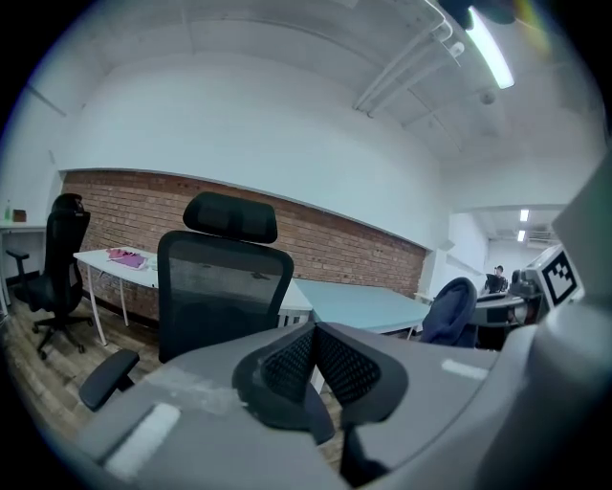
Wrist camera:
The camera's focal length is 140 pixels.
> Please report the distance between the lens and the chair near 222,283. A rough figure will do.
462 mm
> Please report the distance between the lens and point 291,259. A rough figure will do.
569 mm
> Please report the distance between the lens and point 261,167. A rough figure will do.
1007 mm
> Please report the distance between the lens and point 338,225. A rough figure will do.
1420 mm
> Please report the distance between the lens and point 330,182. A rough figure will do.
1204 mm
> Please report the distance between the lens and point 215,186. A rough figure will do.
1018 mm
> distance from camera to point 371,234? A rough figure will do.
1568 mm
